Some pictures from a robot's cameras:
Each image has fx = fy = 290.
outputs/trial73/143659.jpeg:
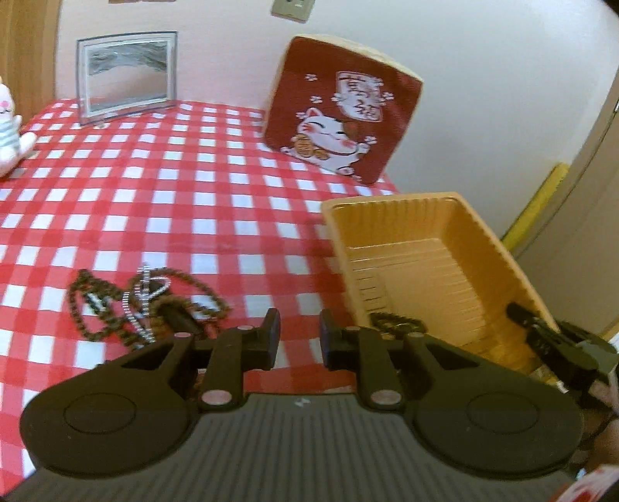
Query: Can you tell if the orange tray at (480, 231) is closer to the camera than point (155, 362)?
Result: no
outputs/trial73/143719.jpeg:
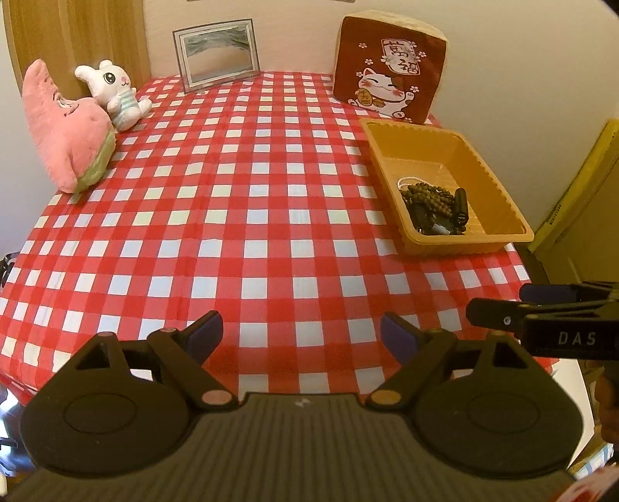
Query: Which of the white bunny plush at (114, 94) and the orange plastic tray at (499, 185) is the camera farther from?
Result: Looks like the white bunny plush.
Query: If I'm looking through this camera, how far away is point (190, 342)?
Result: Close to 0.10 metres.
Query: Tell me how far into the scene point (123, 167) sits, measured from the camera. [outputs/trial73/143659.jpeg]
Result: Somewhere near 0.35 metres.
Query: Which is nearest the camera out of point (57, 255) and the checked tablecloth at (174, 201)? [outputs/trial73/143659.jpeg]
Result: Closer: point (57, 255)
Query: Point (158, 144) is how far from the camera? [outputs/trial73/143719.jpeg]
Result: The camera is 0.46 metres from point (158, 144).
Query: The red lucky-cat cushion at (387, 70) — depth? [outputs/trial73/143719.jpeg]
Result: The red lucky-cat cushion at (387, 70) sits about 0.51 metres away.
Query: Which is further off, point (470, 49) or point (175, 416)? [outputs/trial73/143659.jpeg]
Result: Point (470, 49) sits farther back.
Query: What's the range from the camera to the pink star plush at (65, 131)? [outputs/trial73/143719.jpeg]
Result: Looks like 0.29 metres.
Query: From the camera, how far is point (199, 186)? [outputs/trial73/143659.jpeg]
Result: 0.37 metres or so.
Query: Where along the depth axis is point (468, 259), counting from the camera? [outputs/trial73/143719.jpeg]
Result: 0.34 metres.
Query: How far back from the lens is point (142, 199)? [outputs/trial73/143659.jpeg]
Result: About 0.32 metres.
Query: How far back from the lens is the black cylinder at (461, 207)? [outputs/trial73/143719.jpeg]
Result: Close to 0.35 metres.
